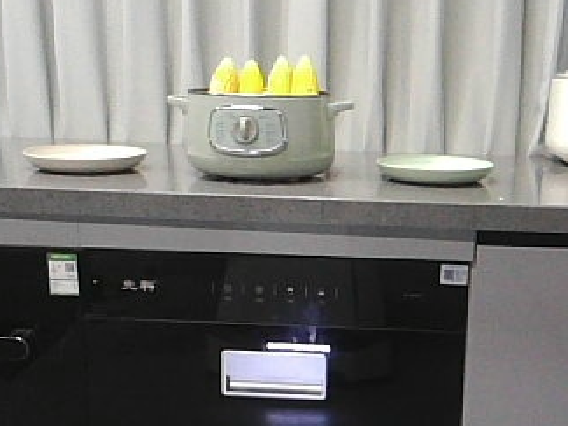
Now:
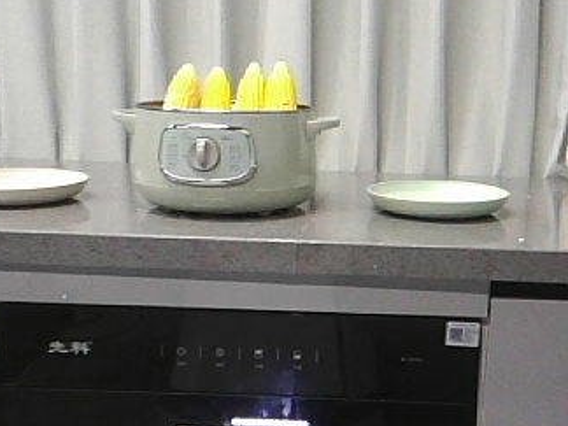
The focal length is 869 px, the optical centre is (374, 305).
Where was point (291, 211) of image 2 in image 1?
[314, 178]
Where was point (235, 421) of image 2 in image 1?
[270, 345]
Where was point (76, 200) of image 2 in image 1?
[135, 170]
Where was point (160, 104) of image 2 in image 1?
[206, 90]
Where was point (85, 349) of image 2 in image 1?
[151, 287]
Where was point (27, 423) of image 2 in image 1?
[103, 347]
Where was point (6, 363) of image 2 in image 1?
[87, 298]
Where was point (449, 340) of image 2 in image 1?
[443, 280]
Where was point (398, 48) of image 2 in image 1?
[402, 44]
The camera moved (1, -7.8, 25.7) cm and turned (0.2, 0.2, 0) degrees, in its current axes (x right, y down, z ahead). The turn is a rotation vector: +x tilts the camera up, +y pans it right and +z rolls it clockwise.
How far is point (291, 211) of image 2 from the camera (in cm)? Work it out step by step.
Same point in image 1: (314, 178)
Lens distortion: small
Without the rotation = (314, 178) rotated by (-0.2, -0.2, 0) degrees = (311, 181)
Disparity in y = 181 - 211 = -30 px
Pixels from centre = 181 - 305 = -124 px
Depth = (focal length · move down - pixels from centre · move ahead) / disparity = (869 · (-7.8) - (-124) · 25.7) / (-30) = (-6778.2 - (-3186.8)) / (-30) = -3591.4 / (-30) = 119.7 cm
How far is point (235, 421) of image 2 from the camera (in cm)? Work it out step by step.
Same point in image 1: (270, 345)
Lens distortion: small
Without the rotation = (270, 345) rotated by (-0.2, -0.2, 0) degrees = (267, 348)
Disparity in y = 348 - 421 = -73 px
Pixels from centre = 348 - 305 = 43 px
Depth = (focal length · move down - pixels from centre · move ahead) / disparity = (869 · (-7.8) - 43 · 25.7) / (-73) = (-6778.2 - 1105.1) / (-73) = -7883.3 / (-73) = 108.0 cm
